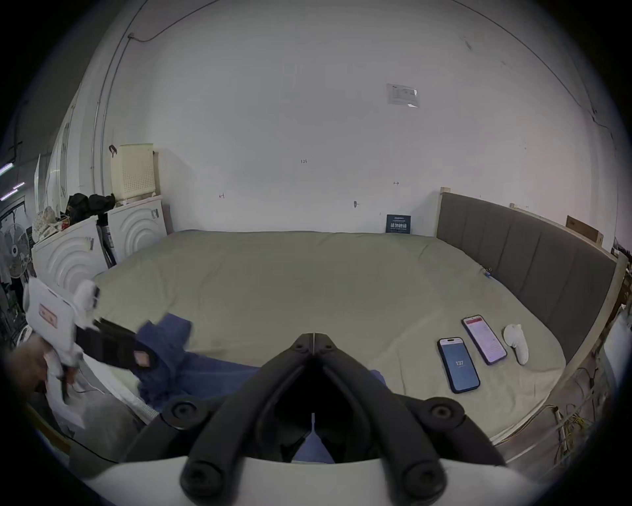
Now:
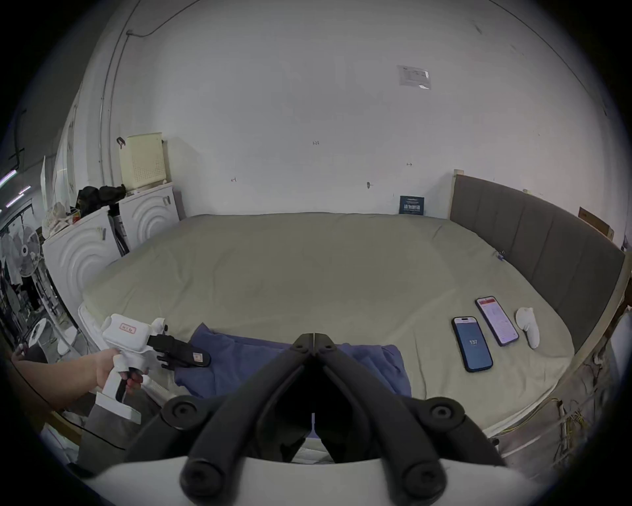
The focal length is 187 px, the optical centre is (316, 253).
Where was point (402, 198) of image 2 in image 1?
[389, 216]
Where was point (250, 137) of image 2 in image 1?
[239, 154]
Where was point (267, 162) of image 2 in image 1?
[256, 180]
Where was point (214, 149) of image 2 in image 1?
[204, 163]
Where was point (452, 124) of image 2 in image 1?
[439, 142]
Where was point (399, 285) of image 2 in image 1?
[384, 307]
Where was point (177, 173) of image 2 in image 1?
[167, 186]
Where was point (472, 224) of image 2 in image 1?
[459, 242]
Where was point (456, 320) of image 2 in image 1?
[442, 342]
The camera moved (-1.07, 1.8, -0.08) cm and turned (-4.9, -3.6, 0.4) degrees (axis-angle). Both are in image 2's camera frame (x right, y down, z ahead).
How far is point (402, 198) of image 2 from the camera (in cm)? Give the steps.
Same point in image 1: (389, 216)
Lens distortion: too large to triangulate
Depth ≈ 114.3 cm
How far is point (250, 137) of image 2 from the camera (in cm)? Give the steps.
Same point in image 1: (239, 154)
Lens distortion: too large to triangulate
Depth ≈ 110.3 cm
